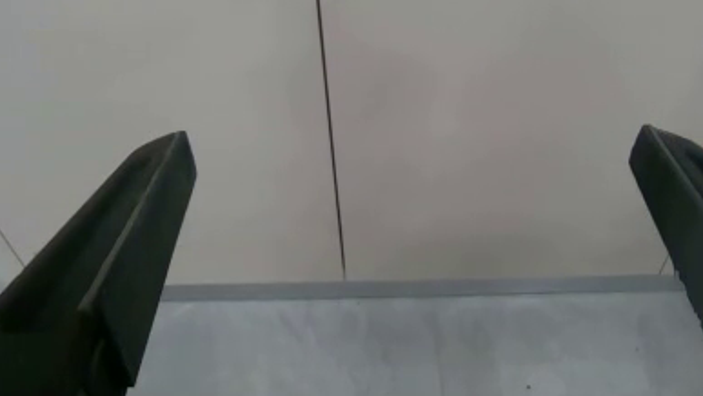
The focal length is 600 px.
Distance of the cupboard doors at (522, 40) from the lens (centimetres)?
50.0 centimetres
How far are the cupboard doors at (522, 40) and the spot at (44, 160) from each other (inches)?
18.4 inches
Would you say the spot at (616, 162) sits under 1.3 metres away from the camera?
Yep
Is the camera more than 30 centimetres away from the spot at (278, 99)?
Yep
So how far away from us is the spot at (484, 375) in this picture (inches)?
29.2 inches
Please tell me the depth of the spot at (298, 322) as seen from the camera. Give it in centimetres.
80.5 centimetres
